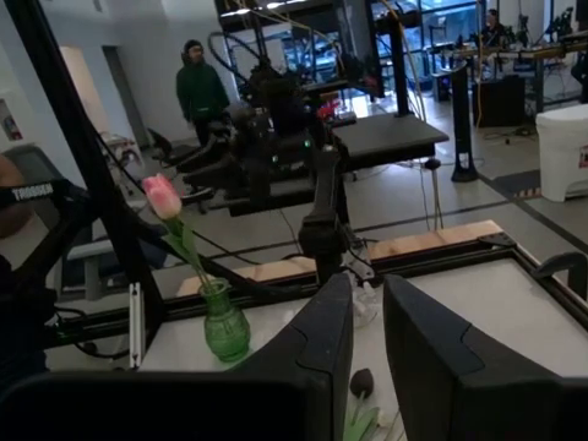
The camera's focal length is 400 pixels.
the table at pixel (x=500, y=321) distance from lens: 60.8cm
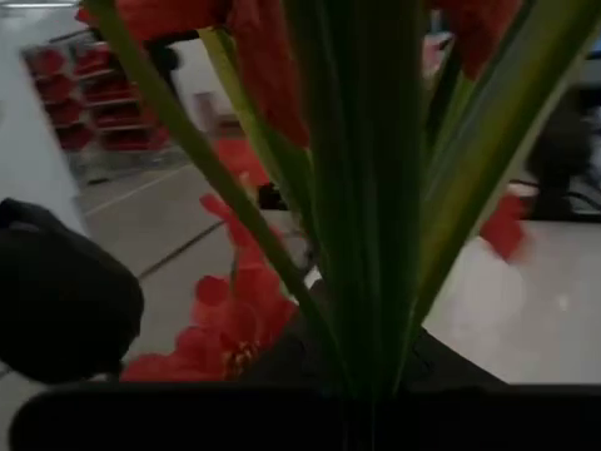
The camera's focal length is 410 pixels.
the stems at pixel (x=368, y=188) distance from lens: 6.2cm
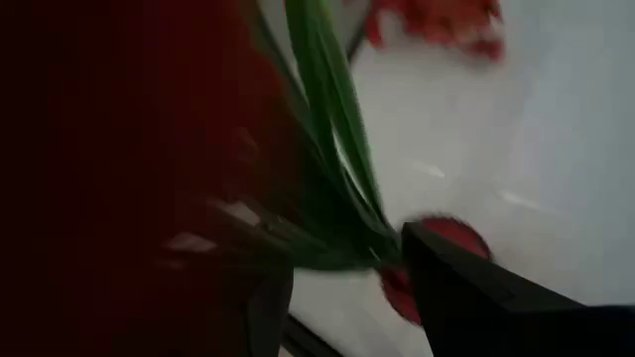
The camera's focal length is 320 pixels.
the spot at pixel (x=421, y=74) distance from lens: 29.5cm
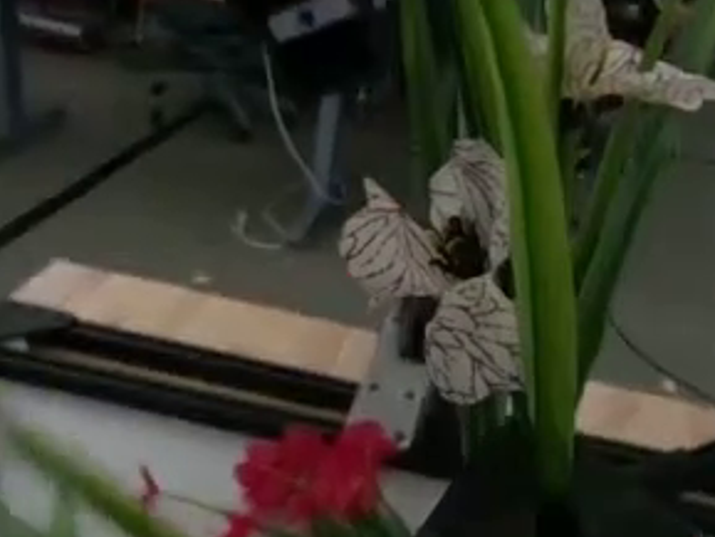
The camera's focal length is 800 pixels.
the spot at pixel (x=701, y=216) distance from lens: 378.4cm
